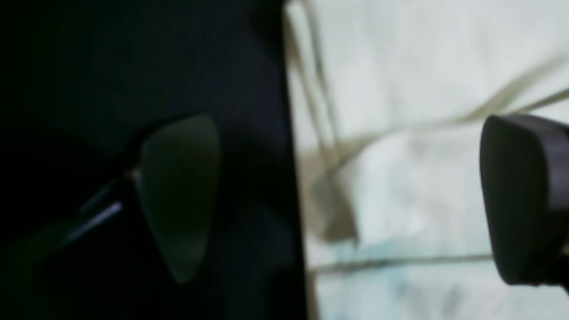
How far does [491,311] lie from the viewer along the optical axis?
16.1 centimetres

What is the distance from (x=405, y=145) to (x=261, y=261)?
0.08 meters

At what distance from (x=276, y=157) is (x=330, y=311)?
6.7cm

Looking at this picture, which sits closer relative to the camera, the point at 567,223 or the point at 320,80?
the point at 567,223

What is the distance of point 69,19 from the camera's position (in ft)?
0.59

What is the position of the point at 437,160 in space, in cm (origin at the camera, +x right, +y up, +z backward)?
(6.5, 0.0, -16.3)

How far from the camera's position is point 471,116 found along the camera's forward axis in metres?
0.16

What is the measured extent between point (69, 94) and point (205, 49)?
0.188 feet

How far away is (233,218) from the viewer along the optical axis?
174 mm

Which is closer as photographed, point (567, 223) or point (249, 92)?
point (567, 223)

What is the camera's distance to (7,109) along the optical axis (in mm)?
183

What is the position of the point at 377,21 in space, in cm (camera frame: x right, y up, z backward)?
(4.0, 5.9, -16.6)

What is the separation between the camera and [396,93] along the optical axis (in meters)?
0.17

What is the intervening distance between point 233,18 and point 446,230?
0.13 metres

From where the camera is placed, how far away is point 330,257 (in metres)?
0.17

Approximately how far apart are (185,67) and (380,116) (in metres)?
0.08

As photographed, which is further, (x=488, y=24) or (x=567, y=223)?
(x=488, y=24)

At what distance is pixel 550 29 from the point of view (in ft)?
0.53

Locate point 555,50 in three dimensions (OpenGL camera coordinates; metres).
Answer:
(0.120, 0.049, -0.160)

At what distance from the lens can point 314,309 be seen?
0.553ft

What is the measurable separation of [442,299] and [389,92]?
0.296 feet
